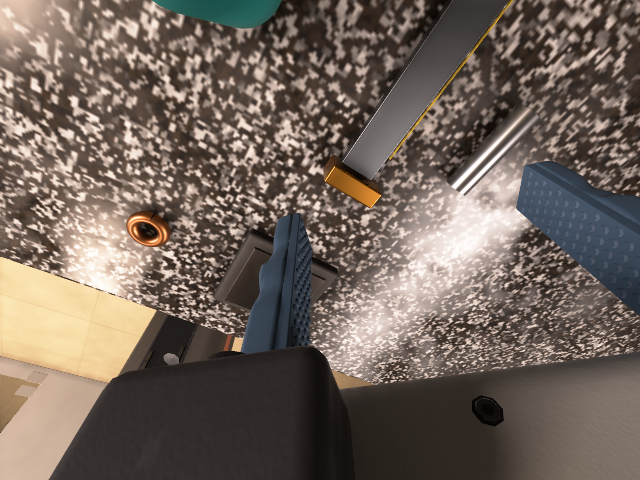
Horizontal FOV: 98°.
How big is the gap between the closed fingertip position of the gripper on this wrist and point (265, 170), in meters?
0.120

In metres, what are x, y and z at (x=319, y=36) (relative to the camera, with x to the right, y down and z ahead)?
(0.000, -0.134, 0.185)

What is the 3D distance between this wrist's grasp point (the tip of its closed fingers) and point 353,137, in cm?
11.9

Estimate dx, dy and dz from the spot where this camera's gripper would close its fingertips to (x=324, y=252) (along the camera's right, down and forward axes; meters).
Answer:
(0.011, 0.017, 0.149)

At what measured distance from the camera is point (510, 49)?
191 millimetres

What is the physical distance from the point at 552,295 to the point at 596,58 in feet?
0.805

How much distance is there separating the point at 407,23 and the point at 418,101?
4.7cm

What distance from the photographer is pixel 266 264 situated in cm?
10.3

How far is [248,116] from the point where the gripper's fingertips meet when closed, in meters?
0.126

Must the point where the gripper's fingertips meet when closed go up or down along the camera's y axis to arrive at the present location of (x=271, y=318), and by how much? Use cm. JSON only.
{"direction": "down", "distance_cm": 2.7}

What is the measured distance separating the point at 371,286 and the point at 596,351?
35.4 cm

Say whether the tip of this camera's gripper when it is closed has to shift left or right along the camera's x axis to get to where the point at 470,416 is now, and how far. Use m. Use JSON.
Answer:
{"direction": "right", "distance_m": 0.029}

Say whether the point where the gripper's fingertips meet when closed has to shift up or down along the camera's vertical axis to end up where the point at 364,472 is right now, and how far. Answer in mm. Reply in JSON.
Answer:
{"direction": "down", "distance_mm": 38}

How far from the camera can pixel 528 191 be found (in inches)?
4.66

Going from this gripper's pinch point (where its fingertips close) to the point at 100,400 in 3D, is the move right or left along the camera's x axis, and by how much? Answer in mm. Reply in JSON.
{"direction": "left", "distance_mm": 22}

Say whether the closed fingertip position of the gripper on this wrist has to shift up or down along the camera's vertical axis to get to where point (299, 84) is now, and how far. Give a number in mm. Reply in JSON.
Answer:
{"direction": "up", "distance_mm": 106}

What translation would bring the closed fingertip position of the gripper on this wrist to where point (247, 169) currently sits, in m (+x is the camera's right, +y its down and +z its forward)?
(-0.055, -0.054, 0.099)

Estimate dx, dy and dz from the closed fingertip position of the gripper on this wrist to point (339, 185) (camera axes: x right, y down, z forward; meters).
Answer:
(0.021, -0.037, 0.078)

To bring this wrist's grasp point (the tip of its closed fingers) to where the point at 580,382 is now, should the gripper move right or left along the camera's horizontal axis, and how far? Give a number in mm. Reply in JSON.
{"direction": "right", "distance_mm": 46}

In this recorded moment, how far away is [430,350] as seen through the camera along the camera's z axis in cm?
38.4
